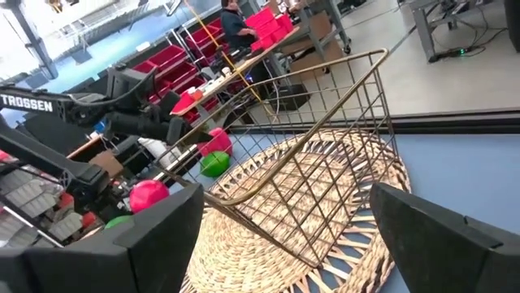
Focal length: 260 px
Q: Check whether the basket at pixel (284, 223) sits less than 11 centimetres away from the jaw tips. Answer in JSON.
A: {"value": false}
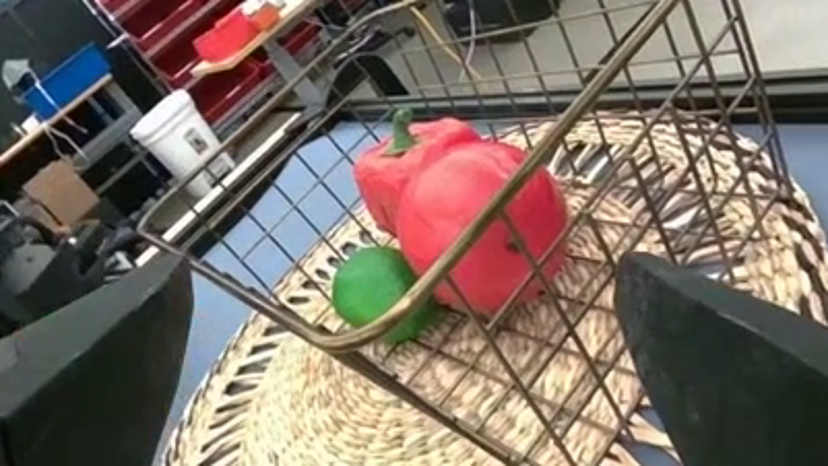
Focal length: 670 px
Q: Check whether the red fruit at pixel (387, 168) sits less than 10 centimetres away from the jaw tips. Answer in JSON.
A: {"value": false}
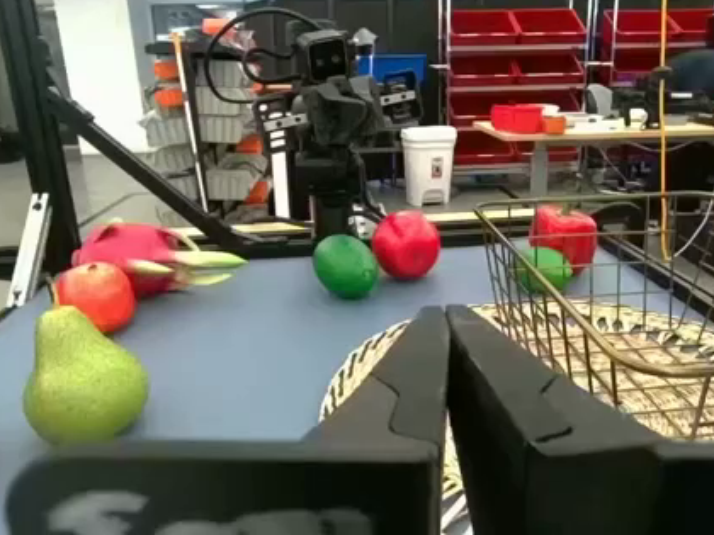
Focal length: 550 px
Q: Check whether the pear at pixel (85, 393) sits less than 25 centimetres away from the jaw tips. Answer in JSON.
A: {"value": false}
